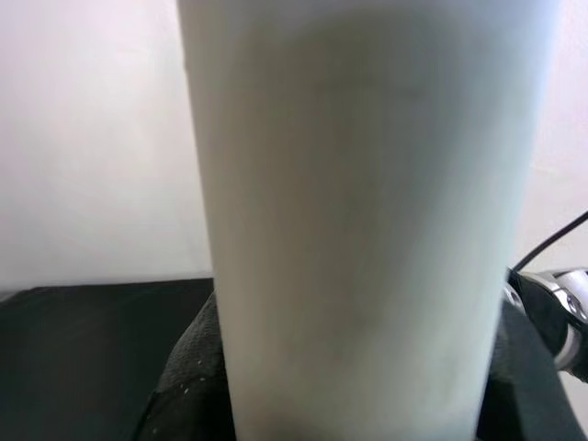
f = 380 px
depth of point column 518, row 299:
25cm
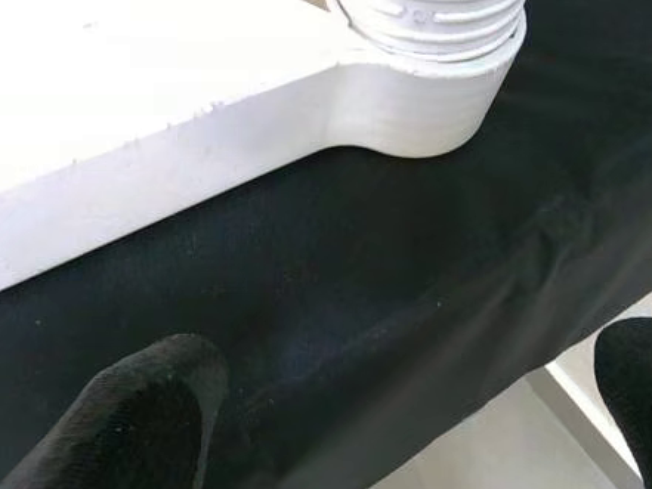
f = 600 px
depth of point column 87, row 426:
7cm
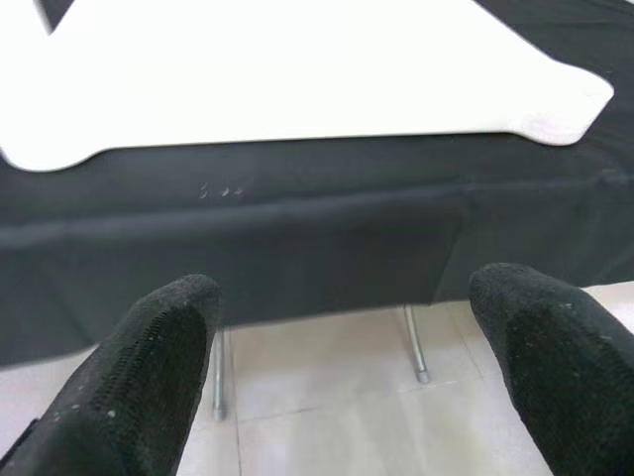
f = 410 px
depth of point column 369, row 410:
90cm
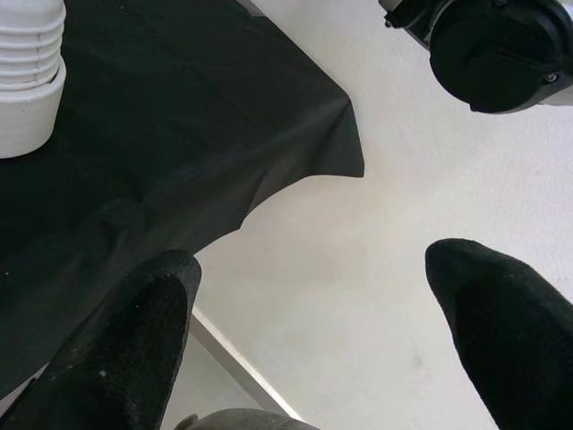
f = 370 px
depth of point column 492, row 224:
53cm
